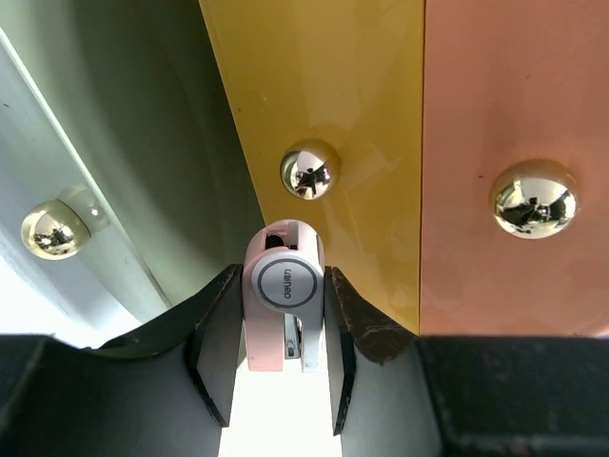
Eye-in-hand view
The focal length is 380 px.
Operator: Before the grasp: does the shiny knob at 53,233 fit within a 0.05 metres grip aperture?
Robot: Yes
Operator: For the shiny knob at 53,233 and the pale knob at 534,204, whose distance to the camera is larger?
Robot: The shiny knob
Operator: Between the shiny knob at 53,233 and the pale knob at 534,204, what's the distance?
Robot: ~0.160 metres
